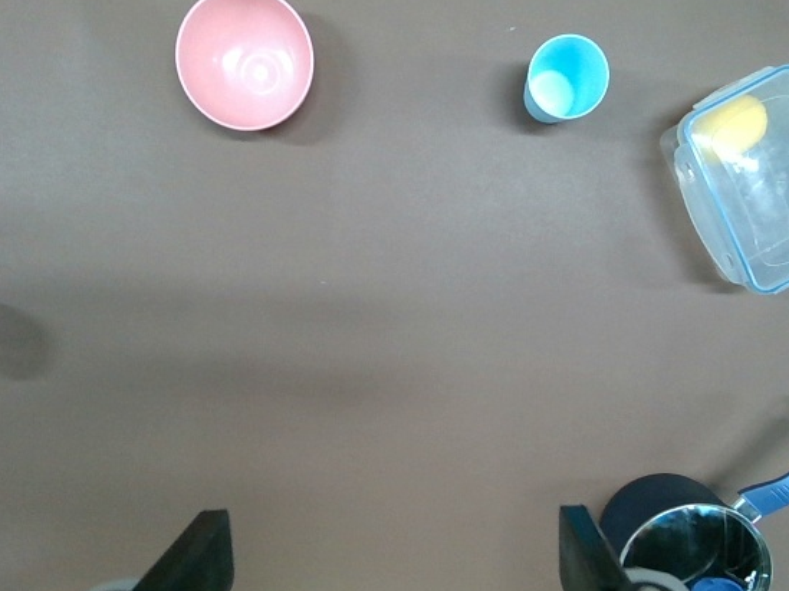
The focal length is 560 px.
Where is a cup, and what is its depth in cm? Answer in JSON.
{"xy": [566, 85], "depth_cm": 58.9}
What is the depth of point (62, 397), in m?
0.643
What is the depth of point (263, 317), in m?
0.630
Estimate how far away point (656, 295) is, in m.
0.630
